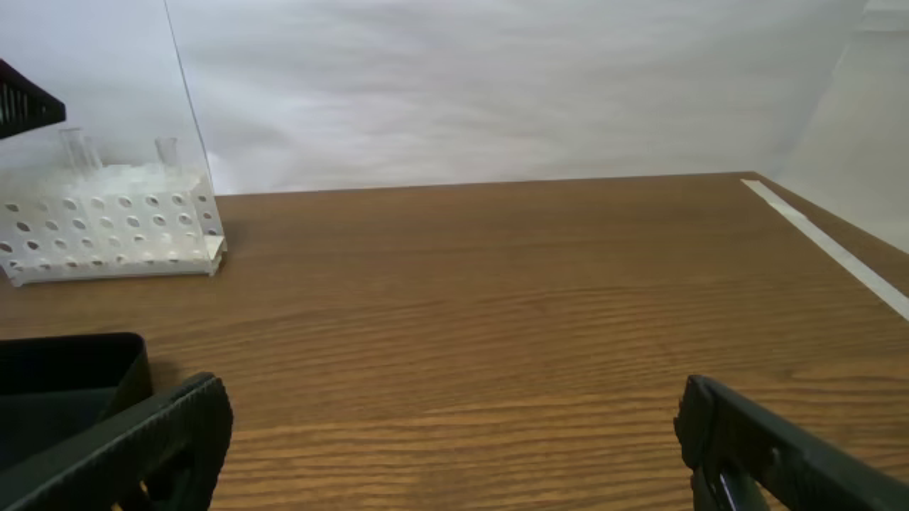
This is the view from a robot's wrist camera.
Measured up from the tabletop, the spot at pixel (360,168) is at 3 cm.
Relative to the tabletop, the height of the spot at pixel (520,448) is 0 cm.
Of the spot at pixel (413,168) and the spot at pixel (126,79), the spot at pixel (413,168) is lower.
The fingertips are 17 cm off the tabletop.
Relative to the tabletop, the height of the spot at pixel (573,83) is 13 cm.
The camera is 25 cm above the tabletop.
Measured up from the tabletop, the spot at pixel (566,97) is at 11 cm.
